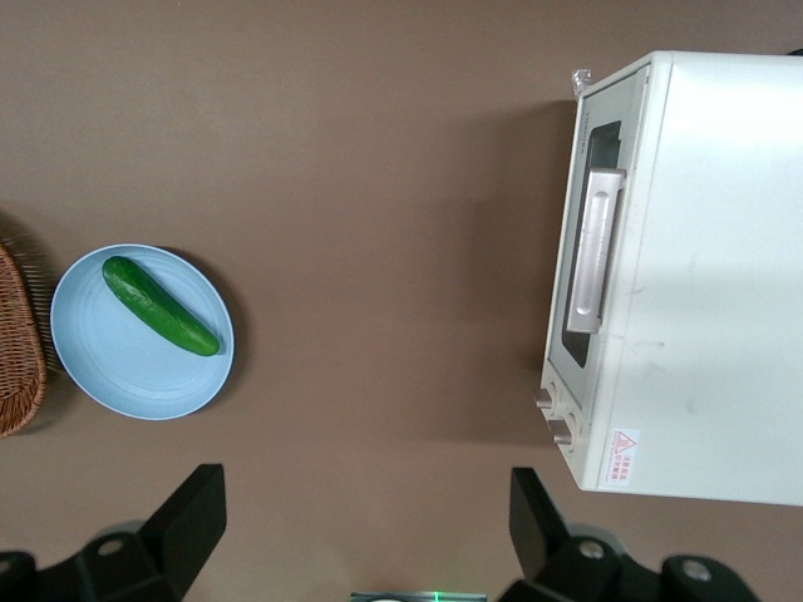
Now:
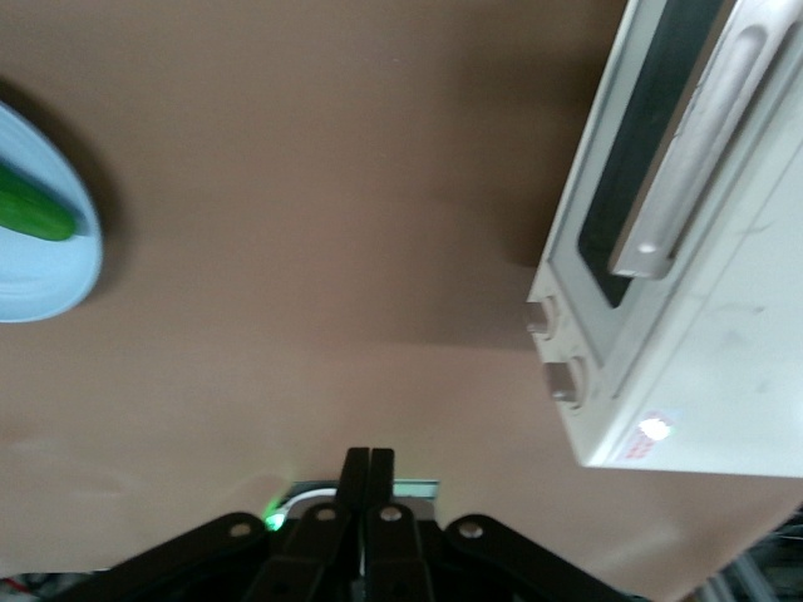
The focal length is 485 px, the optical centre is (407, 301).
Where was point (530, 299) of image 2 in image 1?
[539, 388]
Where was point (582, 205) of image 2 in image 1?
[561, 311]
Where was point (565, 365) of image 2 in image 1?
[563, 421]
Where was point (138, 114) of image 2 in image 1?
[270, 272]
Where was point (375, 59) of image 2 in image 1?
[417, 232]
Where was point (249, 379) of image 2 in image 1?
[321, 477]
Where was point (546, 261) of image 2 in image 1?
[547, 360]
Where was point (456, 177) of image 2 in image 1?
[475, 304]
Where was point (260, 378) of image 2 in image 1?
[330, 476]
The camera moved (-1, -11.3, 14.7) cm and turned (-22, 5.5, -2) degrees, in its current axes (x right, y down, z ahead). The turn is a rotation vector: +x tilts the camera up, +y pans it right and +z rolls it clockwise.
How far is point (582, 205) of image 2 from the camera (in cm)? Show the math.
Same point in image 1: (561, 311)
Lens distortion: small
With the camera's turn undone = (561, 311) rotated by (22, -5.5, 2) degrees = (522, 124)
Disparity in y = 124 - 205 = -81 px
Pixels from centre = 124 - 301 = -177 px
Depth = (focal length * move down - pixels from centre * move ahead) / disparity = (485 * (-11.3) - (-177) * 14.7) / (-81) = (-5480.5 - (-2601.9)) / (-81) = -2878.6 / (-81) = 35.5 cm
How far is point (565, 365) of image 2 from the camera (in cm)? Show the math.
Same point in image 1: (563, 421)
Lens distortion: small
With the camera's turn undone = (563, 421) rotated by (22, -5.5, 2) degrees = (509, 236)
Disparity in y = 236 - 365 = -129 px
Pixels from centre = 236 - 301 = -65 px
Depth = (focal length * move down - pixels from centre * move ahead) / disparity = (485 * (-11.3) - (-65) * 14.7) / (-129) = (-5480.5 - (-955.5)) / (-129) = -4525 / (-129) = 35.1 cm
